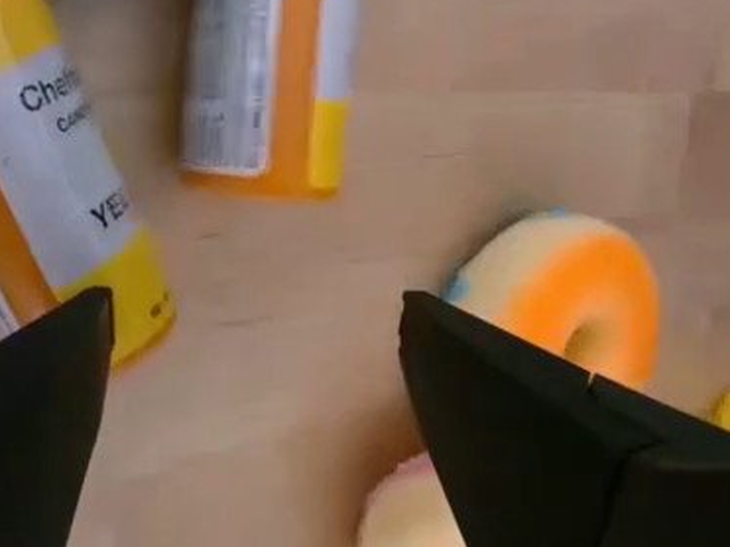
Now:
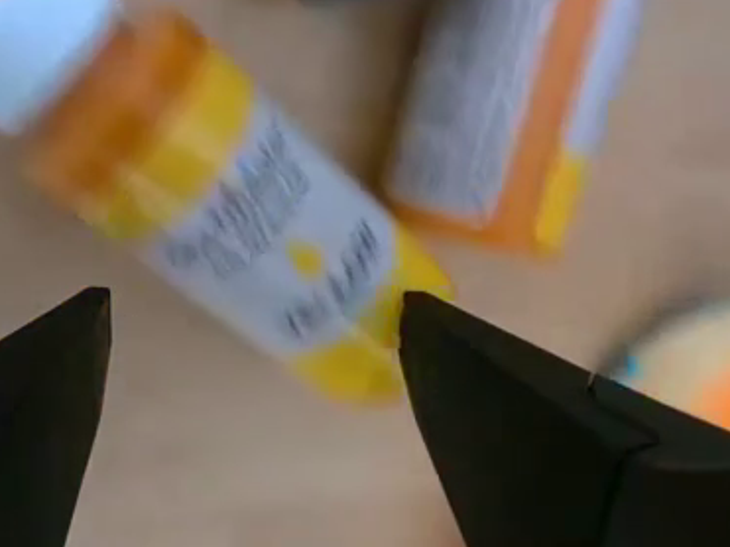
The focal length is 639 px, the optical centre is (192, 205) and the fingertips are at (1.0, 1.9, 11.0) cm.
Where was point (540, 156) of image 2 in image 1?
[297, 109]
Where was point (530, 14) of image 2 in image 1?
out of view
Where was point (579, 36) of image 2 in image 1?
out of view
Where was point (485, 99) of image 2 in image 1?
[242, 67]
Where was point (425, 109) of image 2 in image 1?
[199, 84]
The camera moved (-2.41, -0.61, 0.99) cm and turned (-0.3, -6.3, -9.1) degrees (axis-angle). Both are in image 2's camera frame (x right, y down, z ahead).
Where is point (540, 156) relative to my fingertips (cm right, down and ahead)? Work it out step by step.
Same point in image 1: (297, 109)
Lens distortion: small
With the camera's turn undone = (297, 109) rotated by (0.3, 6.3, 9.1) degrees = (385, 127)
Disparity in x = 385 - 540 = -155 px
Pixels from centre = 385 - 192 = 193 px
Depth = (focal length · move right - pixels from centre · move ahead) / disparity = (639 · (-2.41) - 193 · 0.99) / (-155) = (-1539.99 - 191.07) / (-155) = -1731.06 / (-155) = 11.2 cm
Right of the camera = (x - centre x) · depth / focal length = (540 - 192) · 11.2 / 639 = 6.1 cm
Down from the camera = (y - centre y) · depth / focal length = (156 - 205) · 11.2 / 639 = -0.9 cm
Offset = (right, down, depth) - fingertips = (6.1, -0.9, 11.2) - (1.0, 1.9, 11.0) = (5.1, -2.8, 0.2) cm
Between the fingers? no
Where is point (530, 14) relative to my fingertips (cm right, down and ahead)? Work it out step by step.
Same point in image 1: out of view, so can't triangulate
Depth ≈ 10.7 cm
Right of the camera = (x - centre x) · depth / focal length = (530 - 192) · 10.7 / 639 = 5.7 cm
Down from the camera = (y - centre y) · depth / focal length = (14 - 205) · 10.7 / 639 = -3.2 cm
Offset = (right, down, depth) - fingertips = (5.7, -3.2, 10.7) - (1.0, 1.9, 11.0) = (4.7, -5.1, -0.3) cm
Between the fingers? no
